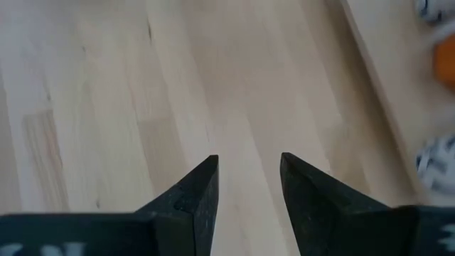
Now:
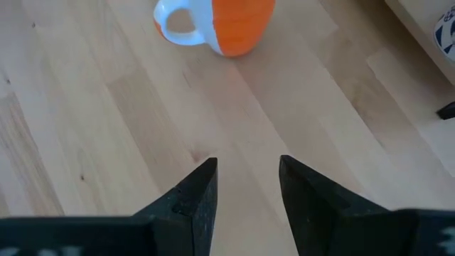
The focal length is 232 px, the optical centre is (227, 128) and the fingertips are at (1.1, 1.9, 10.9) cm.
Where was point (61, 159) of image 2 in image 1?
[82, 184]
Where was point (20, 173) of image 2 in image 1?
[44, 192]
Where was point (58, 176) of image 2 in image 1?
[76, 199]
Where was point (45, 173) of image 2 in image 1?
[65, 194]
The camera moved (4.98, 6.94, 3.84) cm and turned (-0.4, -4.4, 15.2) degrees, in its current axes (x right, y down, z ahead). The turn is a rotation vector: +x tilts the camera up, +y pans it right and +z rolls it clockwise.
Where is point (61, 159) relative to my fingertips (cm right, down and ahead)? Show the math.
Same point in image 1: (82, 184)
Lens distortion: small
Corrected for the turn = (82, 184) rotated by (0.4, 4.4, -15.2) degrees = (124, 212)
Shift in x = 124 - 61 = 63 px
Pixels from centre = 124 - 227 = -103 px
Depth = (focal length · move right - pixels from centre · move ahead) / shift = (232 · 4.98 - (-103) · 3.84) / 63 = (1155.36 - (-395.52)) / 63 = 1550.88 / 63 = 24.6 cm
Right of the camera ≈ -17.9 cm
Down from the camera ≈ 3.3 cm
From the fingertips = (right, down, depth) - fingertips = (-17.9, 3.3, 24.6) - (1.1, 1.9, 10.9) = (-19.0, 1.4, 13.7) cm
Between the fingers? no
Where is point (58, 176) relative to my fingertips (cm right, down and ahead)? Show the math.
Same point in image 1: (76, 199)
Lens distortion: small
Corrected for the turn = (76, 199) rotated by (0.4, 4.4, -15.2) degrees = (123, 228)
Shift in x = 123 - 58 = 65 px
Pixels from centre = 123 - 227 = -104 px
Depth = (focal length · move right - pixels from centre · move ahead) / shift = (232 · 4.98 - (-104) · 3.84) / 65 = (1155.36 - (-399.36)) / 65 = 1554.72 / 65 = 23.9 cm
Right of the camera ≈ -17.6 cm
Down from the camera ≈ 5.0 cm
From the fingertips = (right, down, depth) - fingertips = (-17.6, 5.0, 23.9) - (1.1, 1.9, 10.9) = (-18.7, 3.1, 13.0) cm
Between the fingers? no
